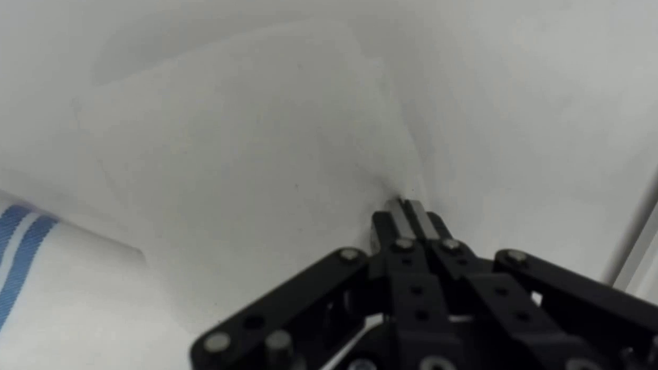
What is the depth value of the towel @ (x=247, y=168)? 226 mm
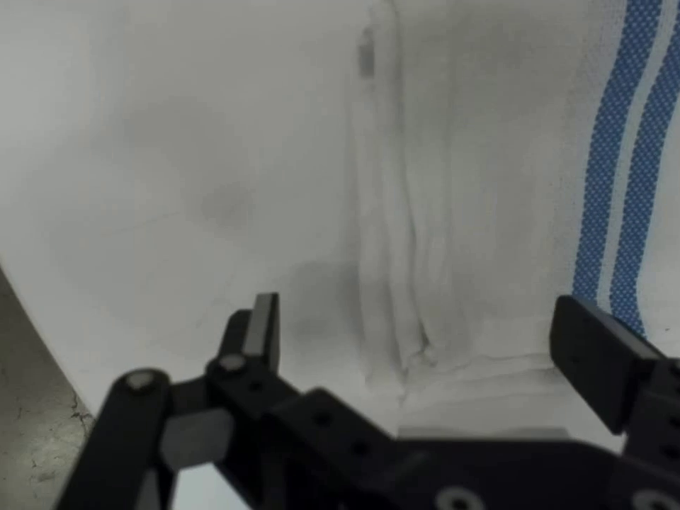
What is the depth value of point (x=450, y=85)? 166 mm
